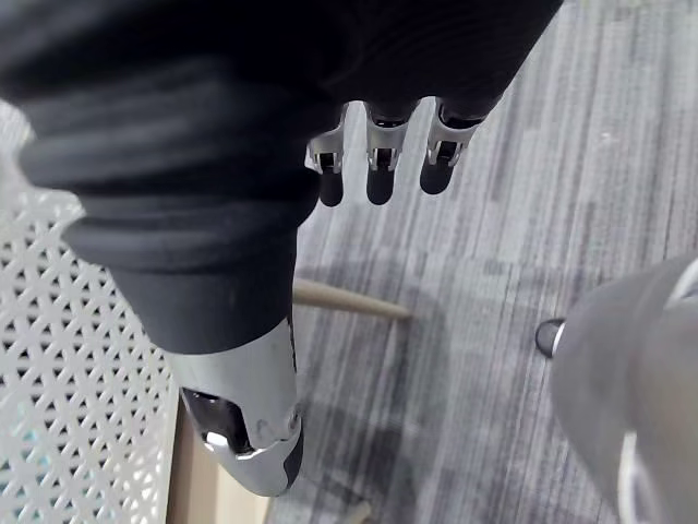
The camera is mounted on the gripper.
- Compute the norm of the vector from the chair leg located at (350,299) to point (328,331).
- Around 281 mm, point to point.
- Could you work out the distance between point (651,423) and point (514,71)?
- Best guess: 224 mm.
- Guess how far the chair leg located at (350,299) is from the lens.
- 395 mm, roughly.
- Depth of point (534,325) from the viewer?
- It's roughly 504 mm from the lens.
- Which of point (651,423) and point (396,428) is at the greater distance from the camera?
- Point (396,428) is the farther one.
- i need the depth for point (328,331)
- Looks like 661 mm.
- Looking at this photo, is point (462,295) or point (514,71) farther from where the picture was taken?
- Point (462,295) is the farther one.
